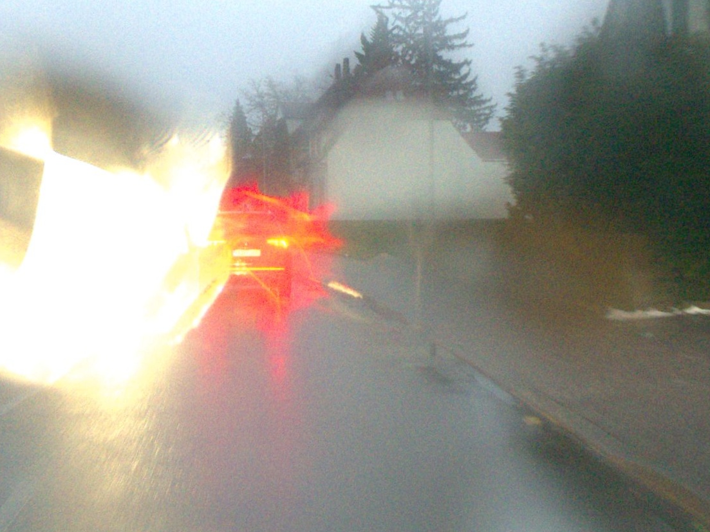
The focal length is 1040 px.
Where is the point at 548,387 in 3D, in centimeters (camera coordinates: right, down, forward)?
(171, 103, 937)

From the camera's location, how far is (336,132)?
6342 cm

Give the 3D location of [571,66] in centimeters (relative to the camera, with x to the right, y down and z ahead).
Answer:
(338, -297, 1622)

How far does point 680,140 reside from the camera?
1448 cm

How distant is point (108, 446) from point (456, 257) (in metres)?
17.1

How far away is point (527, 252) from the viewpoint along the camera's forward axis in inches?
726

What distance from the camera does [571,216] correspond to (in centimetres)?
1888

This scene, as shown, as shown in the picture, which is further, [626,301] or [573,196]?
[573,196]

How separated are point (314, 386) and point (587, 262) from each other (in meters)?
7.01

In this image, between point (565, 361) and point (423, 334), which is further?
point (423, 334)

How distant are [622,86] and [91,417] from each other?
32.0 feet

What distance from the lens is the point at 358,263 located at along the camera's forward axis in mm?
34638

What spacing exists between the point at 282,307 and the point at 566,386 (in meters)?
10.2

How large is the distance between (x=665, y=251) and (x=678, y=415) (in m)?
7.69

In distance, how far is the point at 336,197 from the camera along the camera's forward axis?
61918 millimetres

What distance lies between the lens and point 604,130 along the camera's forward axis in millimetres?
15135

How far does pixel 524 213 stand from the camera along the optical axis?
66.6 feet

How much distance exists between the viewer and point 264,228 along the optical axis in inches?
754

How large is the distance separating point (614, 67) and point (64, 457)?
34.7ft

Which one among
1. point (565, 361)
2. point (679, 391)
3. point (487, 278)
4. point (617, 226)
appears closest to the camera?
point (679, 391)

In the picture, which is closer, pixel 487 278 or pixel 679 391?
pixel 679 391

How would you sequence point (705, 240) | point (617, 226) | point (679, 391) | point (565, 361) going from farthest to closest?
point (617, 226)
point (705, 240)
point (565, 361)
point (679, 391)

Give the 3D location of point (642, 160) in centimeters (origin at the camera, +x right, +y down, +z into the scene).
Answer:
(406, -143, 1484)
